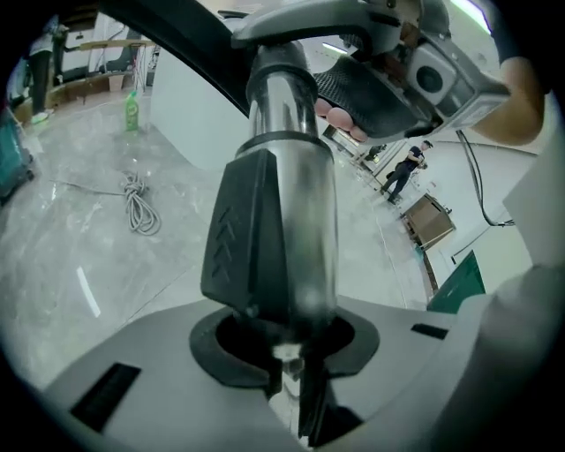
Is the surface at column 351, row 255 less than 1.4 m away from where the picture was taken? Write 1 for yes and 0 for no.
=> 1
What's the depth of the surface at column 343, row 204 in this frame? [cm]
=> 102.7 cm
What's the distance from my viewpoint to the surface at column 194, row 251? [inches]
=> 12.9 in
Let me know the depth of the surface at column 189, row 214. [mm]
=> 380 mm
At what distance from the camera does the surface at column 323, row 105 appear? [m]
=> 0.078 m
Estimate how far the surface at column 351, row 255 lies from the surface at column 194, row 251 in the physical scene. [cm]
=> 69.8 cm
